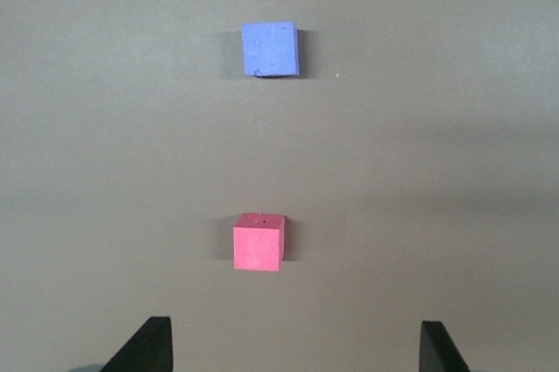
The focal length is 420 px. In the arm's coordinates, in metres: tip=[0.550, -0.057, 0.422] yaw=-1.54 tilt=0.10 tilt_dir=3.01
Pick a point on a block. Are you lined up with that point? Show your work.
Block: pixel (270, 44)
Going straight down, the gripper lands at: (320, 171)
Gap right in the image ≈ -0.054 m
Gap up in the image ≈ 0.163 m
Image right, in the arm's axes = (cos(yaw), sin(yaw)) = (cos(-1.54), sin(-1.54)) = (0.031, -1.000)
Image up, in the arm's axes = (-sin(yaw), cos(yaw)) = (1.000, 0.031)
Move = gap right × image right + gap up × image up = -0.054 × (0.031, -1.000) + 0.163 × (1.000, 0.031) = (0.161, 0.059) m
Target = tip + move = (0.550, -0.057) + (0.161, 0.059) = (0.711, 0.002) m
Length of the move = √(0.161² + 0.059²) = 0.171 m
Lined up (within 0.02 m)? 0.171 ≥ 0.02, so no
